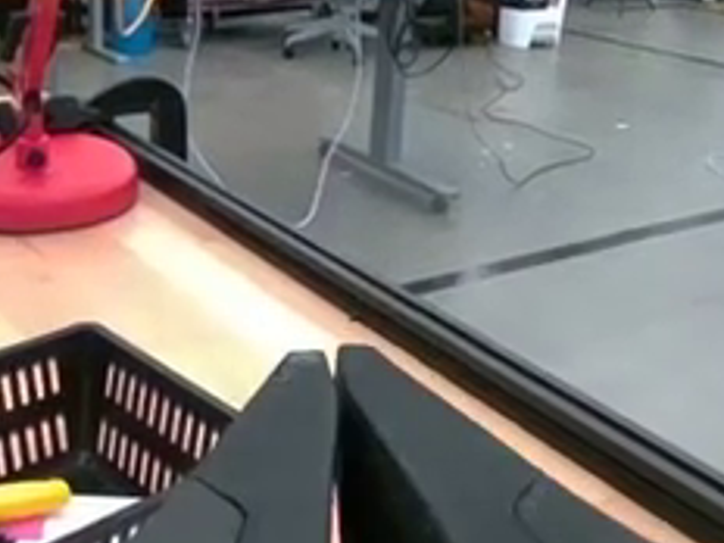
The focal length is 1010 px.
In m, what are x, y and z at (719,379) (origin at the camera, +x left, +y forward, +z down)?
(-0.718, 2.217, 0.216)

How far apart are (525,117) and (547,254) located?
4.374ft

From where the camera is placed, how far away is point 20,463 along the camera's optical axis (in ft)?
1.215

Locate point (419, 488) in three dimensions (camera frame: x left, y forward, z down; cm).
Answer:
(-0.4, 7.5, 1.5)

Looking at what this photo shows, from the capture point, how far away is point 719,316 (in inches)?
98.39

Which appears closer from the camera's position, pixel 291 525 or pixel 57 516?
pixel 291 525

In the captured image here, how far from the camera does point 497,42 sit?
195.70 inches

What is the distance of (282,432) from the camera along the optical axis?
0.083 meters

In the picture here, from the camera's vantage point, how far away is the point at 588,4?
560.9 centimetres

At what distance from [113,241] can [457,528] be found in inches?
22.27

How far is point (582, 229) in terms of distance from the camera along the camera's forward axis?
294.9 centimetres

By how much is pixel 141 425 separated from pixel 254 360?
125 millimetres

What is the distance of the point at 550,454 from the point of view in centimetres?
43.9

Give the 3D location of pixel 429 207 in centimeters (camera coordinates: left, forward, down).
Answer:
(-18.3, 303.2, -19.1)

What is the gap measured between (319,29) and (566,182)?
1.905 meters

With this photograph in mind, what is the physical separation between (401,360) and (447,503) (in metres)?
0.431

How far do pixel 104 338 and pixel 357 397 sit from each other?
30.6 centimetres

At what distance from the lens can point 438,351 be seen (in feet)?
1.630

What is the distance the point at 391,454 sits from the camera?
3.23 inches
